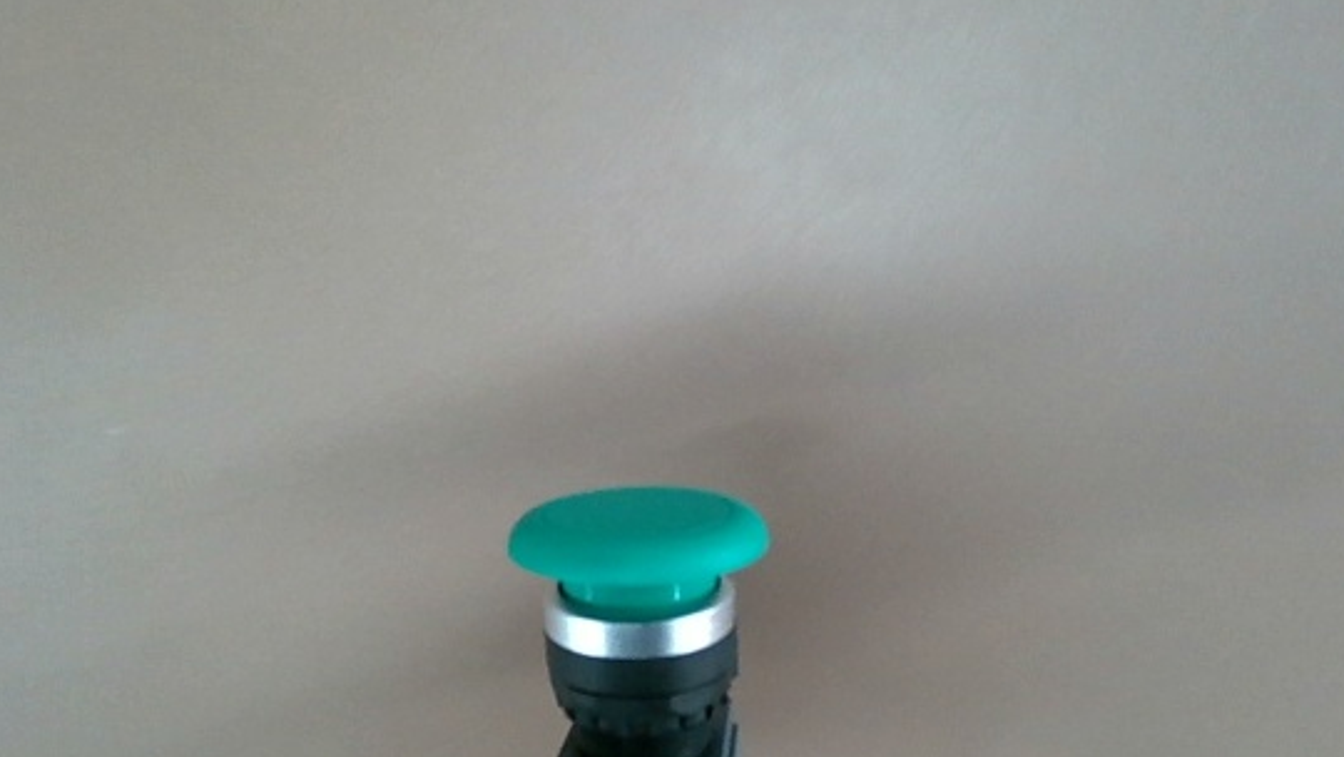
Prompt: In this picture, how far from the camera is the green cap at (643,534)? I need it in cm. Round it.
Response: roughly 14 centimeters

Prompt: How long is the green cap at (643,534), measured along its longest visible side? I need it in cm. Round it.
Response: roughly 4 centimeters

